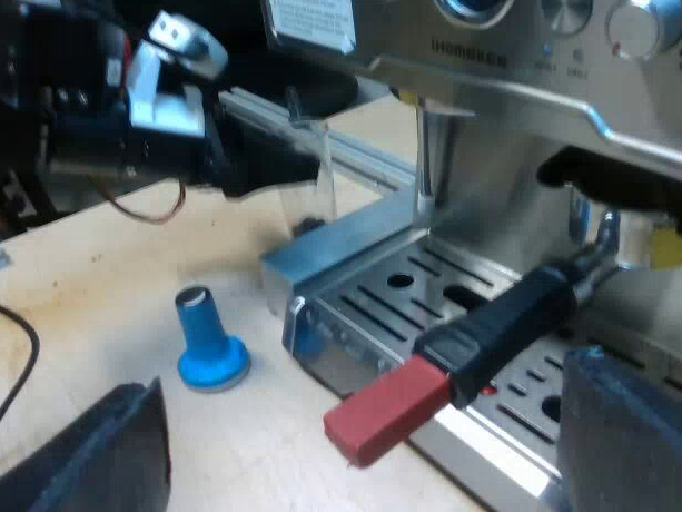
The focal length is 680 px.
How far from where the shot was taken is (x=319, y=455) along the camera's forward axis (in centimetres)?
42.0

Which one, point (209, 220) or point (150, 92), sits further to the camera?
point (209, 220)

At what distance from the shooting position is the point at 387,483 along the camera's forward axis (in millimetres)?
398

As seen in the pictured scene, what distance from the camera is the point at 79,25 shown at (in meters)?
0.367

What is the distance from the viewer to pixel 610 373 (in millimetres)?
96

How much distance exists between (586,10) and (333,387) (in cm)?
31.3

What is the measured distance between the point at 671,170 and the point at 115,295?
0.480m

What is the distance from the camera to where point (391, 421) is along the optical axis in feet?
0.785

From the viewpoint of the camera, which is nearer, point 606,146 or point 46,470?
point 46,470

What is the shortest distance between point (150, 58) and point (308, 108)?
41.75 inches

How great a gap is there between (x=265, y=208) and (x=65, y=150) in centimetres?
29.1

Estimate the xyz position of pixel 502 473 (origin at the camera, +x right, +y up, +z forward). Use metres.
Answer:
(0.080, -0.108, 0.336)

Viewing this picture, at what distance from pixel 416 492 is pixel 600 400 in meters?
0.319

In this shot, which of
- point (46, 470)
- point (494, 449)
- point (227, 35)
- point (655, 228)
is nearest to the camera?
point (46, 470)

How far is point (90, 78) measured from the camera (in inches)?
15.27

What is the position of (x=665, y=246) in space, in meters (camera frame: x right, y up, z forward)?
(0.135, 0.004, 0.283)

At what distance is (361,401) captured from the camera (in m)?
0.247

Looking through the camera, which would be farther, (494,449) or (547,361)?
(547,361)

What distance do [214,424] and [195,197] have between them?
32.9 cm

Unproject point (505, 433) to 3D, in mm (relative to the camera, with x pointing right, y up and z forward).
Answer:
(85, -91, 349)

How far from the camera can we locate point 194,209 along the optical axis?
699mm

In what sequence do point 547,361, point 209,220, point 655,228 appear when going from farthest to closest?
1. point 209,220
2. point 547,361
3. point 655,228

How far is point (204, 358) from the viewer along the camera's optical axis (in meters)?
0.472
